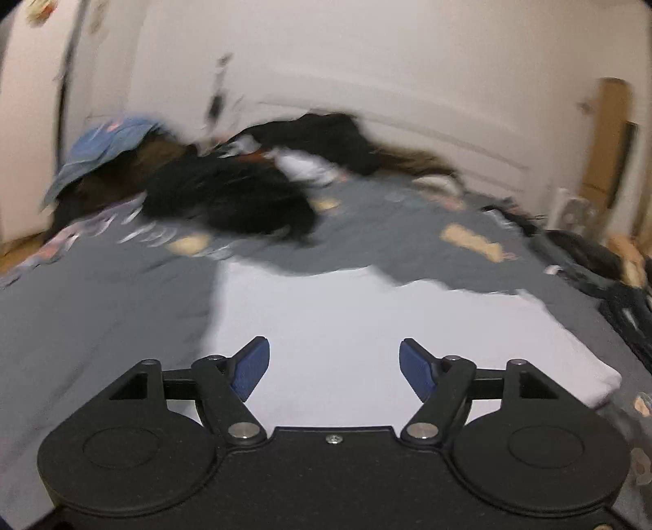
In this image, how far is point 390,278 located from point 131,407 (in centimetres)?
45.4

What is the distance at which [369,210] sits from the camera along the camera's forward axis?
0.84m

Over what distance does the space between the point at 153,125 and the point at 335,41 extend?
1236 millimetres

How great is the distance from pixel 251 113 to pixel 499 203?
161.3cm

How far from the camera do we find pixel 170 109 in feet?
5.41

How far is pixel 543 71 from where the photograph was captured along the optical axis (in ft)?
4.50

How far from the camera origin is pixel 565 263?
2.407 feet

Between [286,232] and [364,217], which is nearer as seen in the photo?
[286,232]

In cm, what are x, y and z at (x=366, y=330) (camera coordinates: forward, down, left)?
(34.0, 7.0, -3.8)

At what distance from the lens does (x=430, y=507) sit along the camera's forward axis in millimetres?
39

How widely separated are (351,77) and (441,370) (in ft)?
6.02

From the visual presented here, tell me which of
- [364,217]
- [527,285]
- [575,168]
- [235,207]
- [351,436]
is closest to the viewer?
[351,436]

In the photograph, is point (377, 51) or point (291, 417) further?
point (377, 51)

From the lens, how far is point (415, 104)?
156.2cm

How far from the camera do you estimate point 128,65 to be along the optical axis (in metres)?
1.47

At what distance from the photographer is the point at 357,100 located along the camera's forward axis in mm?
1571

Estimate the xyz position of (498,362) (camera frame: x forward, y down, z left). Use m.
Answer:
(0.331, 0.118, -0.208)
